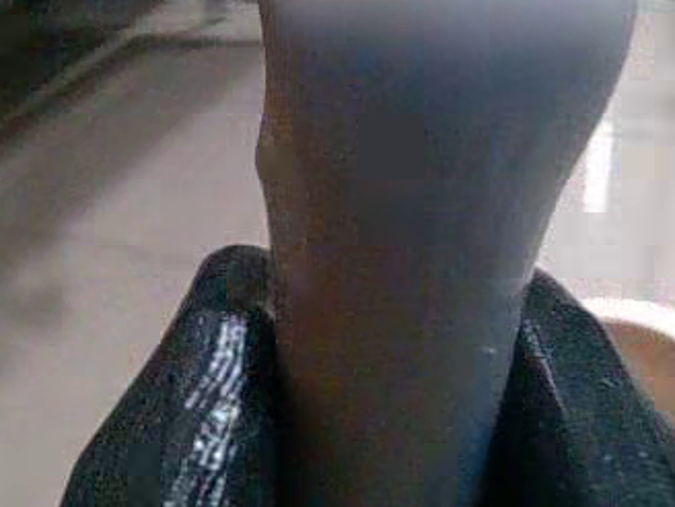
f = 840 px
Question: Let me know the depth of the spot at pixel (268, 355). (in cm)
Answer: Roughly 6.9 cm.

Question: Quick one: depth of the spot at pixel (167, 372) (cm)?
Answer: 6.7 cm, roughly.

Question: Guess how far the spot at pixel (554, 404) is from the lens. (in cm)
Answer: I'd estimate 6.7 cm.

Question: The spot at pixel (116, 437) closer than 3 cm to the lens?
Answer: No

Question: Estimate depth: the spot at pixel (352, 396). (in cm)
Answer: About 6.5 cm.

